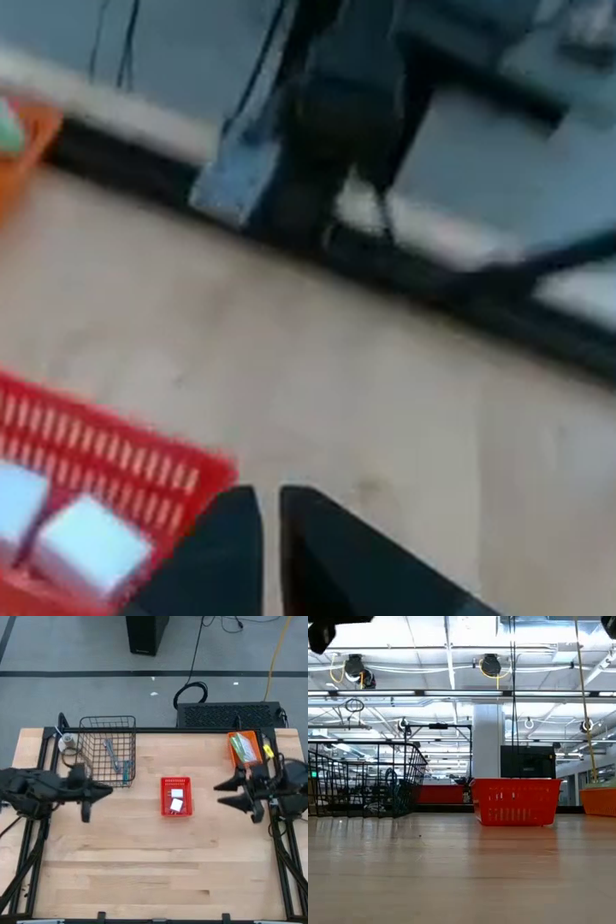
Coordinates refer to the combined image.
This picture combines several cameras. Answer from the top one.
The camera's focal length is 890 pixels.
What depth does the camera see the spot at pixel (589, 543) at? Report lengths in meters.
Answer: 0.572 m.
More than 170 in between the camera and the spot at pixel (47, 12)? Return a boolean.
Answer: False
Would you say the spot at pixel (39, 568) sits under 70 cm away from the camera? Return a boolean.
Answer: True
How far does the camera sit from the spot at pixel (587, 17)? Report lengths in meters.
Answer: 1.271 m.
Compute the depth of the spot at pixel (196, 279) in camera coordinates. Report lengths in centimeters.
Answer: 65.0 cm.
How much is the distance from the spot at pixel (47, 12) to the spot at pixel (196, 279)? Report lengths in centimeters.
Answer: 287.6 cm.
